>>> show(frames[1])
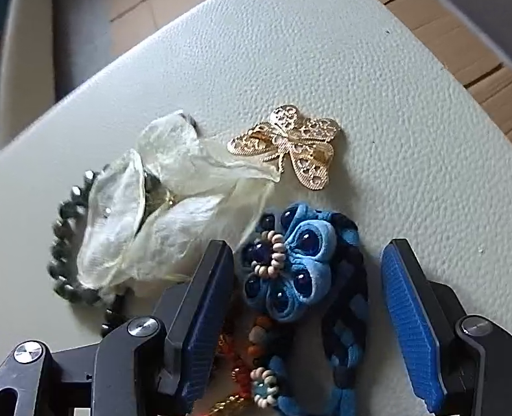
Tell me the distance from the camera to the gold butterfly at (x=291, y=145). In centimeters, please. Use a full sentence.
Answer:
In this image, the depth of the gold butterfly at (x=291, y=145) is roughly 14.1 cm.
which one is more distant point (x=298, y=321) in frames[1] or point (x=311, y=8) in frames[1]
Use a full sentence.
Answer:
As for point (x=298, y=321) in frames[1] and point (x=311, y=8) in frames[1], the farther away is point (x=311, y=8) in frames[1].
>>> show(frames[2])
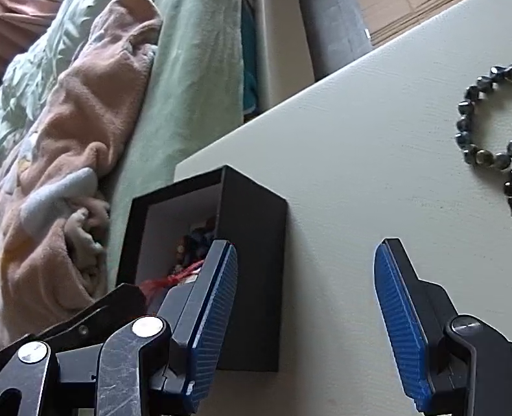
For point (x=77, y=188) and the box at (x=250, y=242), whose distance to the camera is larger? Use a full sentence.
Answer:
In this photo, of point (x=77, y=188) and the box at (x=250, y=242), the more distant one is point (x=77, y=188).
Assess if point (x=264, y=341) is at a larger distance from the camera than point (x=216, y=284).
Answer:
Yes
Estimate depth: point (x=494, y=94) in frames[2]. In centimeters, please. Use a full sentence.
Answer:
Relative to the camera, point (x=494, y=94) in frames[2] sits at a depth of 18.4 cm.
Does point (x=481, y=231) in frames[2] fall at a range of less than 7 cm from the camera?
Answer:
No
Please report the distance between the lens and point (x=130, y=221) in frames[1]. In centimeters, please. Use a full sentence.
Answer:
Relative to the camera, point (x=130, y=221) in frames[1] sits at a depth of 13.6 cm.
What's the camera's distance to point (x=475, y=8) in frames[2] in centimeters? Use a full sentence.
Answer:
The depth of point (x=475, y=8) in frames[2] is 20.5 cm.
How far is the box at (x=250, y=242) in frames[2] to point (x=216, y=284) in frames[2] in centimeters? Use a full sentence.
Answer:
The distance from the box at (x=250, y=242) in frames[2] to point (x=216, y=284) in frames[2] is 13.0 cm.
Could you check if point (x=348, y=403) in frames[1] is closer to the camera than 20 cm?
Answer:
Yes
